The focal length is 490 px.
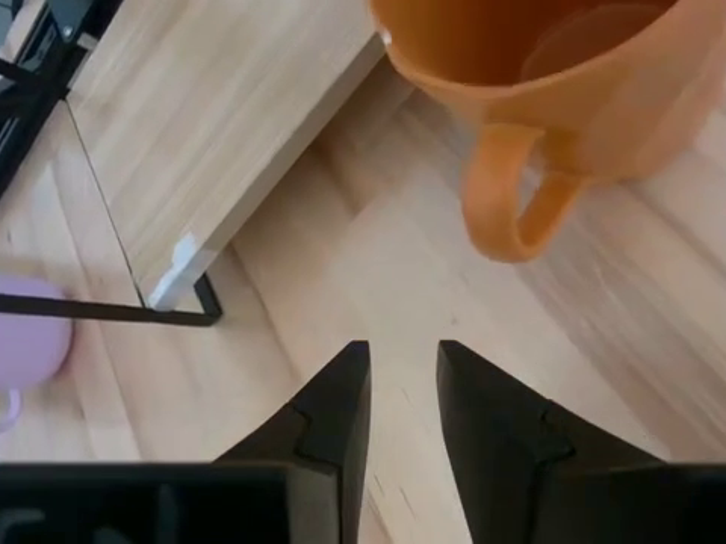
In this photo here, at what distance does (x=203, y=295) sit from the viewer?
0.964 ft

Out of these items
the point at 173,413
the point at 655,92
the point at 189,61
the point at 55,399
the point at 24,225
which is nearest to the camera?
the point at 655,92

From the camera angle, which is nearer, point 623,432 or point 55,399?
point 623,432

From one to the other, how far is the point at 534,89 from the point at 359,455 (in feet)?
0.266

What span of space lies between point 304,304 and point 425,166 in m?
0.092

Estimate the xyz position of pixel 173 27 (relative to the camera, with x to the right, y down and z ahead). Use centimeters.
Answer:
(-10.8, -14.0, 28.1)

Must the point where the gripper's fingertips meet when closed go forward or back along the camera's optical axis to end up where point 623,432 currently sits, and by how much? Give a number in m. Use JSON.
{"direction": "forward", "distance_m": 0.058}

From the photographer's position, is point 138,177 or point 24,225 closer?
point 138,177

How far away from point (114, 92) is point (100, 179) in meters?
0.056

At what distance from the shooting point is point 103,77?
1.044 feet

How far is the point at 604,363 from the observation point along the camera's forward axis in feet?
0.570

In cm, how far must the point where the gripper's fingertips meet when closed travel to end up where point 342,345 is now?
13.2

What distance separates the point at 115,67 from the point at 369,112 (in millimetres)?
179

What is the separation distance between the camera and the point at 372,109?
0.816 ft

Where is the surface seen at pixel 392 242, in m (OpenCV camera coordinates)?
(0.014, -0.014, 0.231)

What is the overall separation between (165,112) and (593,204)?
0.223 meters

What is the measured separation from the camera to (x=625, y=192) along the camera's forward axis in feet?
0.585

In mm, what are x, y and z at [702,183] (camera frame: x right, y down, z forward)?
(115, -30, 165)

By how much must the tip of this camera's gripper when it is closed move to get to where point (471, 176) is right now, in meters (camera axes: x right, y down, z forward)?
(0.016, -0.043, 0.014)

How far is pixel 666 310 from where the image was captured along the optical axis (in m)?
0.166

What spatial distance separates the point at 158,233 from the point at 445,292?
0.153m

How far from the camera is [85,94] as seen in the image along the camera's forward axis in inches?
12.98

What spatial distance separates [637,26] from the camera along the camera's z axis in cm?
17.9

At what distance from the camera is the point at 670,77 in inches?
4.20

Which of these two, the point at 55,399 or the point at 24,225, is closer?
the point at 55,399

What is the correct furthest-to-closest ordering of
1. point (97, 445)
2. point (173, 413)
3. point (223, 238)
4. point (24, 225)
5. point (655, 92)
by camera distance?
point (24, 225)
point (97, 445)
point (173, 413)
point (223, 238)
point (655, 92)

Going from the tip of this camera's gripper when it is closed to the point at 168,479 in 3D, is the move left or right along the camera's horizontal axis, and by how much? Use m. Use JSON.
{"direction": "left", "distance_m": 0.025}
